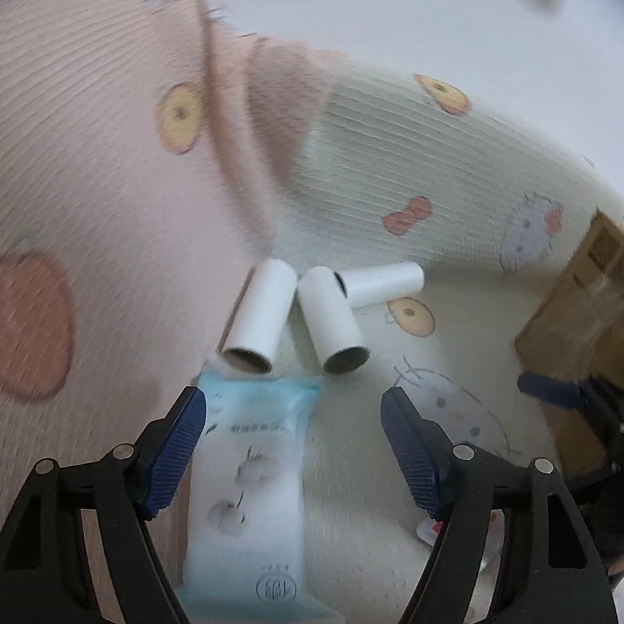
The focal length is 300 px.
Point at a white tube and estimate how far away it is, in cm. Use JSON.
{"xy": [337, 337], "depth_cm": 24.4}
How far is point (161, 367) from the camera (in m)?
0.168
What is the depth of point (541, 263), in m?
0.320
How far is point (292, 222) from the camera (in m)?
0.292
